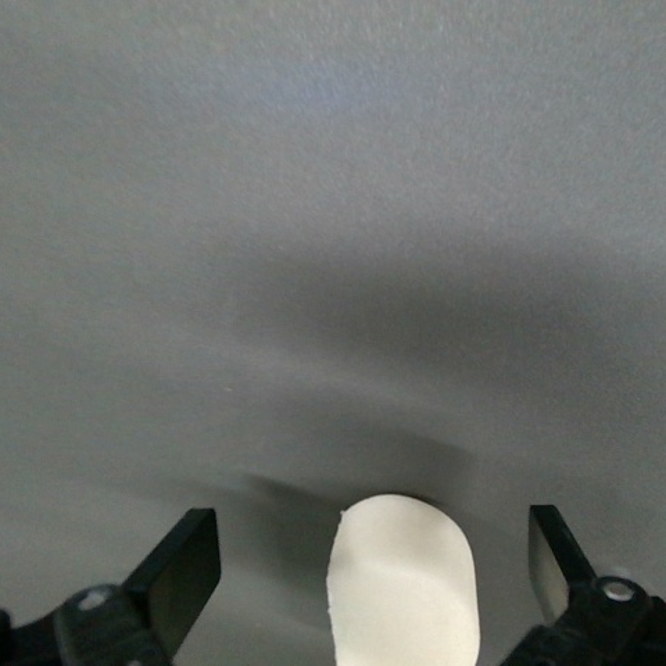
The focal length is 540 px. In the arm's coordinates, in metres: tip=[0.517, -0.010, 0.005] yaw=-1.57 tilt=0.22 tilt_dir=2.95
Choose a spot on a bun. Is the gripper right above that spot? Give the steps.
Bun: at (404, 582)
Going straight down, the gripper lands at: (375, 542)
Error right in the picture: about 0.010 m
Error up in the picture: about 0.004 m
Picture right, in the arm's axes = (cos(yaw), sin(yaw)) = (cos(-1.57), sin(-1.57)) = (0.001, -1.000)
Picture up, in the arm's axes = (-sin(yaw), cos(yaw)) = (1.000, 0.001)
Move = error right * picture right + error up * picture up = 0.010 * (0.001, -1.000) + 0.004 * (1.000, 0.001) = (0.004, -0.010) m
Goal = tip + move = (0.517, -0.010) + (0.004, -0.010) = (0.521, -0.020) m
Distance to move = sqrt(0.004^2 + (-0.010)^2) = 0.011 m
Lined up (within 0.02 m)? 0.011 < 0.02, so yes
